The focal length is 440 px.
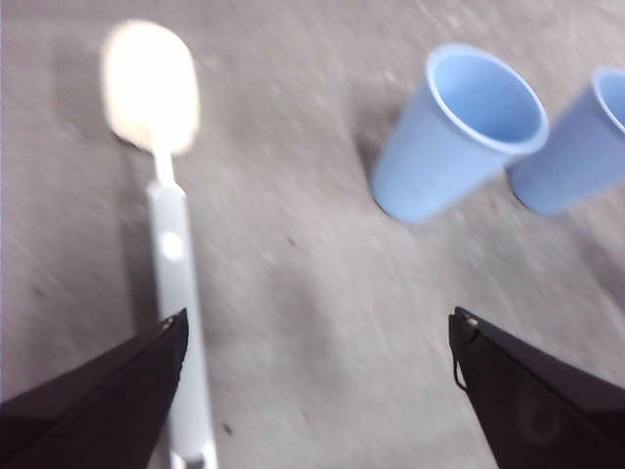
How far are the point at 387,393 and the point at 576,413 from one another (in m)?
0.199

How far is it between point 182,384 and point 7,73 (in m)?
0.236

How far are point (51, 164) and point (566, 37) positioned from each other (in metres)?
0.624

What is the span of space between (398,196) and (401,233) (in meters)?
0.032

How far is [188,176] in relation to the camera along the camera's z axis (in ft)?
0.976

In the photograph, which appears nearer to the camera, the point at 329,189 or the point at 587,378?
the point at 587,378

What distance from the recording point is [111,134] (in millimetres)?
295

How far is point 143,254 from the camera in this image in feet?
0.857

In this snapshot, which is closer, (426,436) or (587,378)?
(587,378)

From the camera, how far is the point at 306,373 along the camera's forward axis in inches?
10.15

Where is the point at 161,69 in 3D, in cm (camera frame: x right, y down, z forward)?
(-9.6, -10.1, 27.1)

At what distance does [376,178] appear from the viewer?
334 mm

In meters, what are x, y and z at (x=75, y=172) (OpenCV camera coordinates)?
(-0.149, -0.038, 0.272)

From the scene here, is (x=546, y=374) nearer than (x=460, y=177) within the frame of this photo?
Yes

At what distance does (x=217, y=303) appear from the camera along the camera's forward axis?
261 mm

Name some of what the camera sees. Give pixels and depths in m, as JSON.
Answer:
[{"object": "brush handle", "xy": [176, 284], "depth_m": 0.243}]

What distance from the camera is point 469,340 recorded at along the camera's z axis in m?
0.119

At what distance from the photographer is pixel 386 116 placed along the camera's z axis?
392mm
